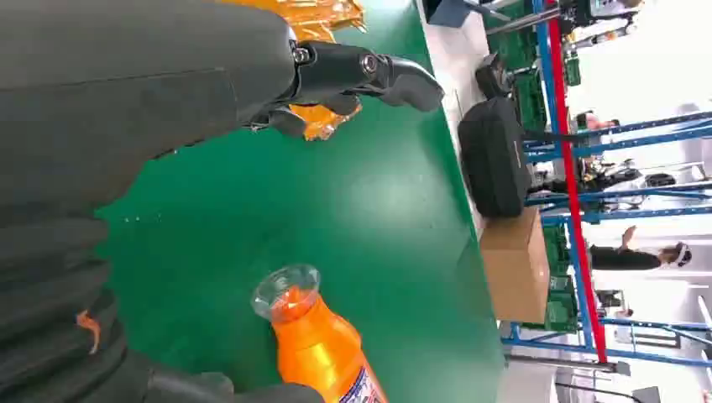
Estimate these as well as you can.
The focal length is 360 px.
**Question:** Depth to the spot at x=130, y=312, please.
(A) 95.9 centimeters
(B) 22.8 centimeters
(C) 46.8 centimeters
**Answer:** (B)

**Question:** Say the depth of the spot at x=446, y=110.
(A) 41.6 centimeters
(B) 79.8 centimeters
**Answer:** (B)

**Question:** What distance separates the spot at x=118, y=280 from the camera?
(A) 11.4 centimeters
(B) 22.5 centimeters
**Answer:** (B)

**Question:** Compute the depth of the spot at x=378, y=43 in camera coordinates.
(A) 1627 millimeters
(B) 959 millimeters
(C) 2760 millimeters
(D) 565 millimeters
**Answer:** (D)

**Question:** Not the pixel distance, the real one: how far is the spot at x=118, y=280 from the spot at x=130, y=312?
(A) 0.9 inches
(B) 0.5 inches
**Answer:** (A)

